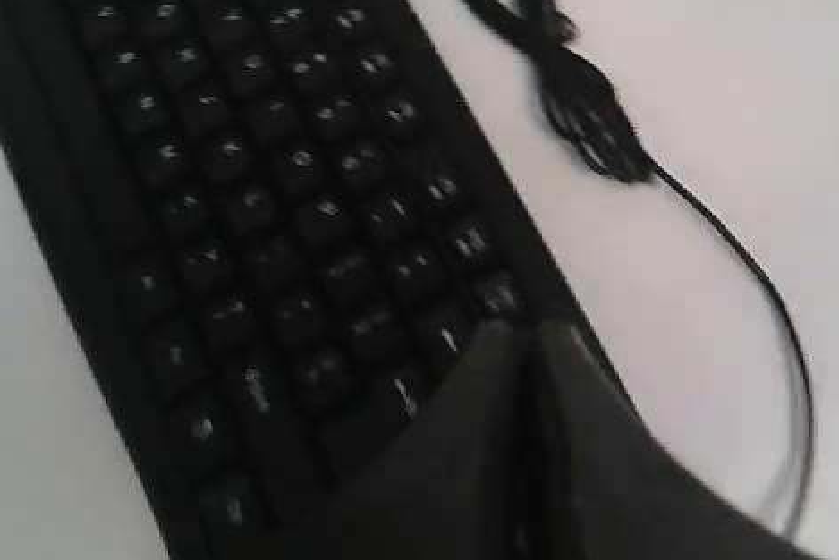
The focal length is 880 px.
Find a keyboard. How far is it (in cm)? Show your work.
Position in the image: (281, 220)
Opposite edges: (33, 221), (415, 20)
Apparent size = √((415 − 33)² + (221 − 20)²) = 432 px
Real size ≈ 14.0 cm
Depth = focal length × real size ÷ apparent size = 880 × 14.0 ÷ 432 = 28.5 cm
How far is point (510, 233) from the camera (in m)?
0.272
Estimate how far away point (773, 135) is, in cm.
30.1
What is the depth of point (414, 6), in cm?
32.0
